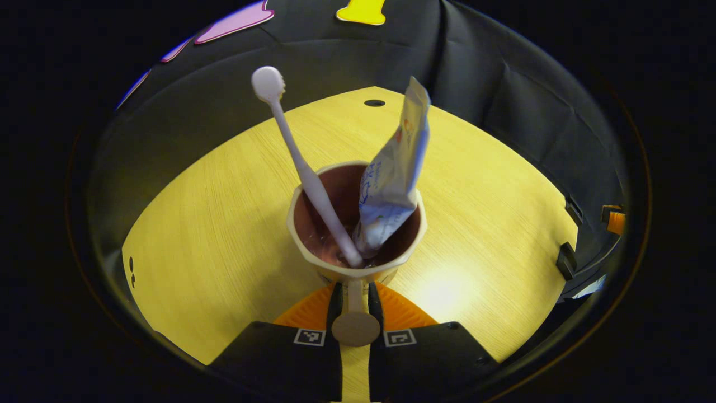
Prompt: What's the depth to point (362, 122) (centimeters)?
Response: ~32.6 centimeters

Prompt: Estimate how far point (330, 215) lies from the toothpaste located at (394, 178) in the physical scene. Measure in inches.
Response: ~2.1 inches

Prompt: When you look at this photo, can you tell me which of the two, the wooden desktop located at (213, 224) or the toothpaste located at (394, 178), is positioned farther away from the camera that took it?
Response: the wooden desktop

